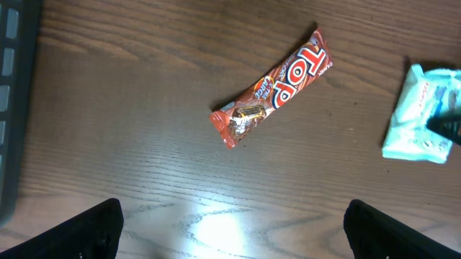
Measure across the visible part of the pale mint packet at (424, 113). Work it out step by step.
Actual span ≈ 12.7 cm
Opposite edges: (414, 159), (434, 69)
Span in pixels = √((434 − 414)² + (159 − 69)²) = 92 px
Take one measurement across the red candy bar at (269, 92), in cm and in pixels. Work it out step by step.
Actual span ≈ 16.8 cm
Opposite edges: (220, 132), (326, 46)
Span in pixels = √((326 − 220)² + (132 − 46)²) = 136 px
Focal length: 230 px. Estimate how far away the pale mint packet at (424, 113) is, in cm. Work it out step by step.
Depth = focal length × actual span ÷ span in pixels = 230 × 12.7 ÷ 92 = 31.8 cm
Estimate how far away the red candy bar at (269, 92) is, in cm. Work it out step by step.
Depth = focal length × actual span ÷ span in pixels = 230 × 16.8 ÷ 136 = 28.4 cm
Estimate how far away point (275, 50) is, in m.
0.30
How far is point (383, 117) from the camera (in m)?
0.33
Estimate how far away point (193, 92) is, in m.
0.30
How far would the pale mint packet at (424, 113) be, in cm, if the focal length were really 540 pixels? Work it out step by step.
Depth = focal length × actual span ÷ span in pixels = 540 × 12.7 ÷ 92 = 74.5 cm
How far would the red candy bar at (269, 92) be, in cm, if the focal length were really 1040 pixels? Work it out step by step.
Depth = focal length × actual span ÷ span in pixels = 1040 × 16.8 ÷ 136 = 128.5 cm
